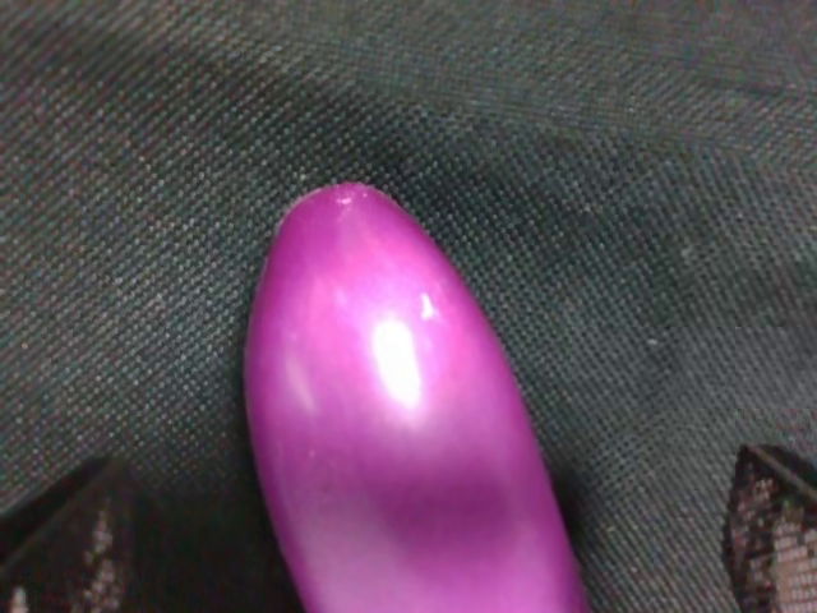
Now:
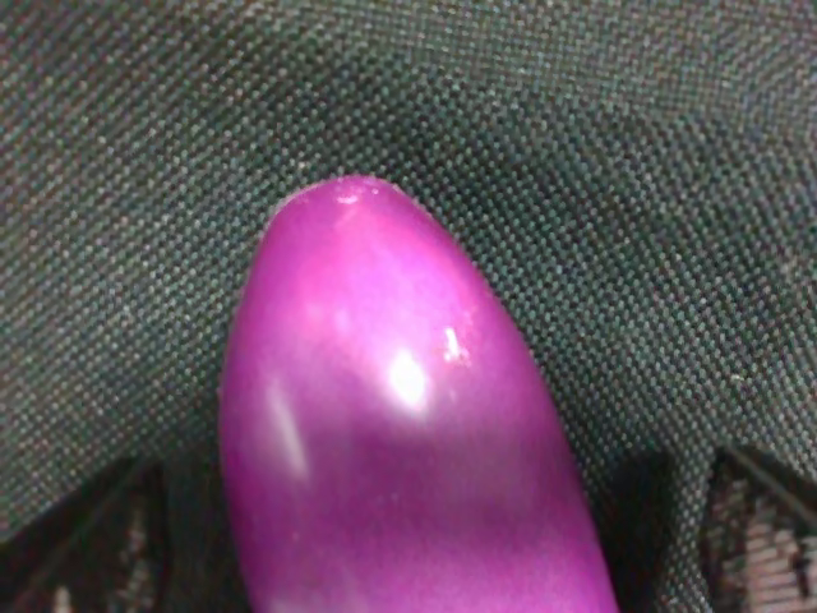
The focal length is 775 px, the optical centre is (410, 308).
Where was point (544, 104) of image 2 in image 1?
[492, 127]
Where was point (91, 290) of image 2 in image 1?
[129, 281]
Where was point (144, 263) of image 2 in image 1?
[174, 258]
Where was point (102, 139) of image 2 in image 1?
[142, 158]
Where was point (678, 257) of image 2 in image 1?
[601, 245]
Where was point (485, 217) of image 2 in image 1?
[450, 216]
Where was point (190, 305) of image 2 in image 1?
[212, 292]
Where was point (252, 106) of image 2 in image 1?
[263, 131]
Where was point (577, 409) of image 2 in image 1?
[527, 370]
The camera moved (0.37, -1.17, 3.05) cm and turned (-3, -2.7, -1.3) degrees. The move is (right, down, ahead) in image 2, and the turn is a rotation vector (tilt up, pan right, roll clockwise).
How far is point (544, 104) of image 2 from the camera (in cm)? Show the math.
In image 1: (492, 127)
Lens distortion: small
With the camera's turn undone = (492, 127) rotated by (3, 2.7, 1.3) degrees = (535, 85)
Disparity in y = 85 - 104 = -19 px
Pixels from centre = 85 - 308 = -223 px
Depth = (focal length × move down - pixels from centre × move ahead) / disparity = (775 × (-1.17) - (-223) × 3.05) / (-19) = (-906.75 - (-680.15)) / (-19) = -226.6 / (-19) = 11.9 cm
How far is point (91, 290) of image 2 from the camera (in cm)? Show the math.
In image 1: (129, 281)
Lens distortion: small
With the camera's turn undone = (129, 281) rotated by (3, 2.7, 1.3) degrees = (170, 235)
Disparity in x = 170 - 91 = 79 px
Pixels from centre = 170 - 410 = -240 px
Depth = (focal length × move right - pixels from centre × move ahead) / disparity = (775 × 0.37 - (-240) × 3.05) / 79 = (286.75 - (-732)) / 79 = 1018.75 / 79 = 12.9 cm
